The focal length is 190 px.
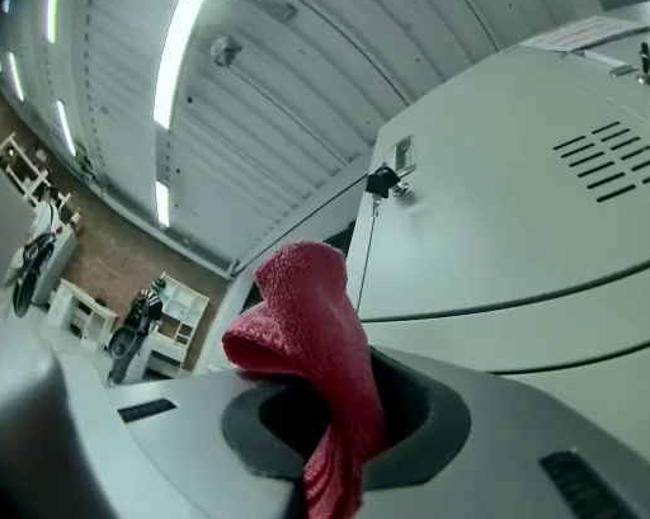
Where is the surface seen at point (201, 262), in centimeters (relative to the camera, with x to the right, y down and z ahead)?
(-271.4, 6.6, 393.3)

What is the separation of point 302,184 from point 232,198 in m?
1.117

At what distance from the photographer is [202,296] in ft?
12.572

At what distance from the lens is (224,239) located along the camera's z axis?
139.79 inches

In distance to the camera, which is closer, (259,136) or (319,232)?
(259,136)

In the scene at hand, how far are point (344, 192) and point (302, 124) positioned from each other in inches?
25.96

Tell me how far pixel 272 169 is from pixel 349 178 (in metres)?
0.860

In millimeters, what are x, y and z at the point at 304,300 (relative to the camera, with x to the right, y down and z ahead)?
(-7, 14, 66)

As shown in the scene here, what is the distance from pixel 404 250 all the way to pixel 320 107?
1.558m

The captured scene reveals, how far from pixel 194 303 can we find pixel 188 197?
2201 millimetres

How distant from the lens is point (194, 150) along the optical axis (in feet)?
6.090

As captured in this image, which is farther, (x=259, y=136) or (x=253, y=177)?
(x=253, y=177)

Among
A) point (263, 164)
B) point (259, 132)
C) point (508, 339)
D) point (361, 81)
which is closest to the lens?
point (508, 339)

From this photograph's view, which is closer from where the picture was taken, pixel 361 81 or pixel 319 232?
pixel 361 81

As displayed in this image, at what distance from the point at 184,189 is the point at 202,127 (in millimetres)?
1331

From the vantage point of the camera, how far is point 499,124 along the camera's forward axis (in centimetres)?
11.2

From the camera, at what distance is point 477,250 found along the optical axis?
0.306ft

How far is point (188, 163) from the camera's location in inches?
80.80

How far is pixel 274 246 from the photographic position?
9.074ft

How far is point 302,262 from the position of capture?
7.2cm

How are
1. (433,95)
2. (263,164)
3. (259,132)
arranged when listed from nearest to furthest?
(433,95) → (259,132) → (263,164)

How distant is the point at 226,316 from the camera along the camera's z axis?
3.341m

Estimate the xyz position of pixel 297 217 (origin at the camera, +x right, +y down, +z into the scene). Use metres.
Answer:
(-0.317, -0.478, 2.183)
